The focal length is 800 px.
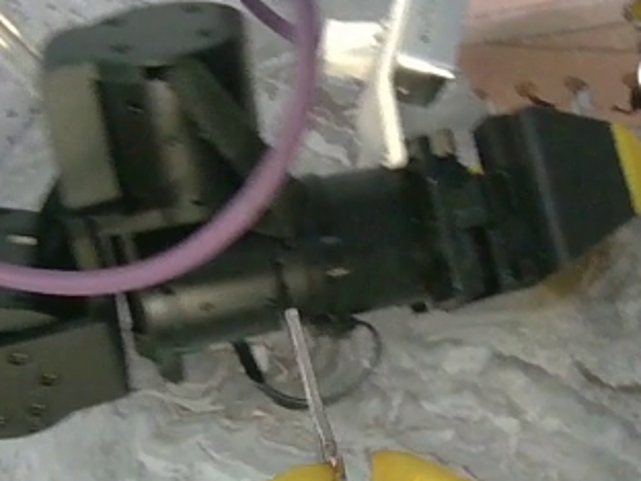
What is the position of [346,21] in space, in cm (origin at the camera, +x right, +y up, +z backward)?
(2.2, 18.6, -67.4)

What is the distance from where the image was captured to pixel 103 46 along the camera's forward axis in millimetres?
243

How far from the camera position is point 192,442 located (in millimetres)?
444

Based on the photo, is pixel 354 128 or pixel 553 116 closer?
pixel 553 116

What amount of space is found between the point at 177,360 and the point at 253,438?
0.447 feet

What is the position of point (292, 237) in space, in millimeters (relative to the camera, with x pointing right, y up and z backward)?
(-9, 1, -276)

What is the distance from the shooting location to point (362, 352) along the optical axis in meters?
0.417

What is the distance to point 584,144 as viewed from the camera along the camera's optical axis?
0.278 meters

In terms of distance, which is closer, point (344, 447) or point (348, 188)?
point (348, 188)

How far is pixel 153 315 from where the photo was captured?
0.272 meters

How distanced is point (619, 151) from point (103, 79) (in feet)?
0.588

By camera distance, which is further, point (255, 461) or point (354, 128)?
point (354, 128)

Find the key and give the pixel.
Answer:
(313, 395)

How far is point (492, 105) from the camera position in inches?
17.53

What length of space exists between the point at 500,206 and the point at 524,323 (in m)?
0.110

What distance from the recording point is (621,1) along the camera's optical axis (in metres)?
0.345

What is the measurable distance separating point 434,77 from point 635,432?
0.157m

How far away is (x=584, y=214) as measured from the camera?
0.275 m
